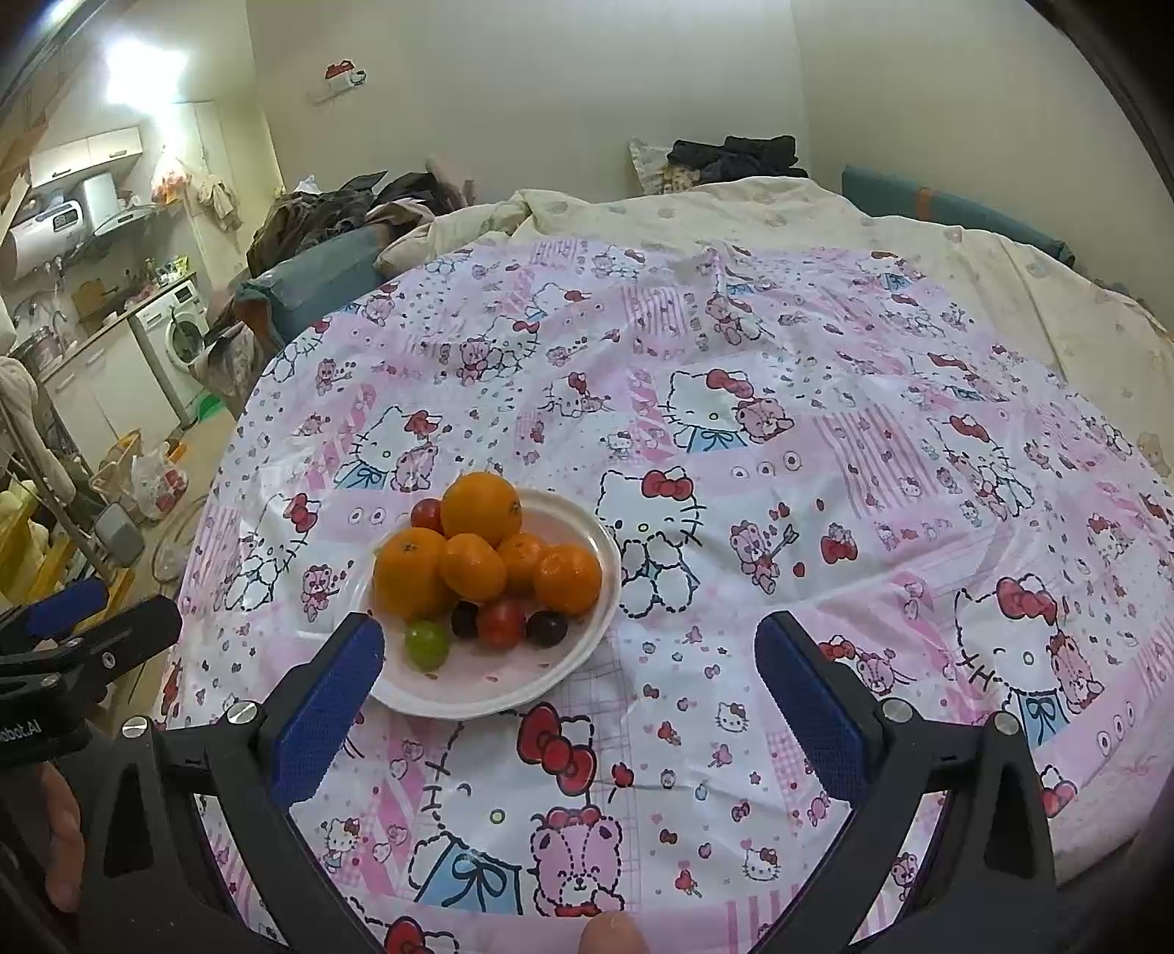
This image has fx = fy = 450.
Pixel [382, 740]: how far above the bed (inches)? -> about 0.0 inches
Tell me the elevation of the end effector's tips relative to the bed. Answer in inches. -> about 5.2 inches
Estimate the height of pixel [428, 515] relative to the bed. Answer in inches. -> about 1.1 inches
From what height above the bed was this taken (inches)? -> about 9.8 inches
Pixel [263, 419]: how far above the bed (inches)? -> about 1.6 inches
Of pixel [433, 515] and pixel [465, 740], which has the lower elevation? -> pixel [465, 740]
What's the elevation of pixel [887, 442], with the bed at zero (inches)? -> about 0.6 inches
